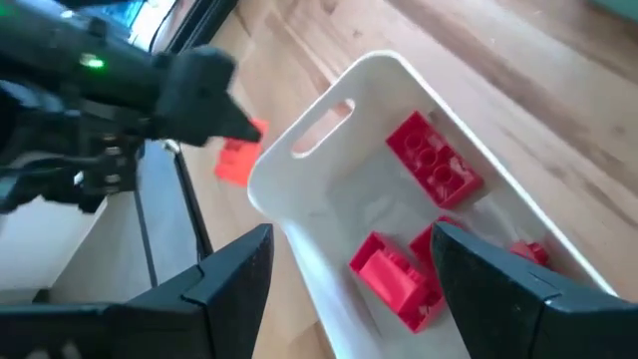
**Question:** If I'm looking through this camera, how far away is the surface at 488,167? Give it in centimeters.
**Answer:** 19.1 cm

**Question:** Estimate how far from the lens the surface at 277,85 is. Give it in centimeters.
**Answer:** 37.0 cm

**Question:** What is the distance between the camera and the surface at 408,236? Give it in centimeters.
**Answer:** 23.8 cm

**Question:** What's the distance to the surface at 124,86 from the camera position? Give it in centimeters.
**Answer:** 18.9 cm

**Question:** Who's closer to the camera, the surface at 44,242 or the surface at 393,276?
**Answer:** the surface at 393,276

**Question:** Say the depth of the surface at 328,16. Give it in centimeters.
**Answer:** 34.2 cm

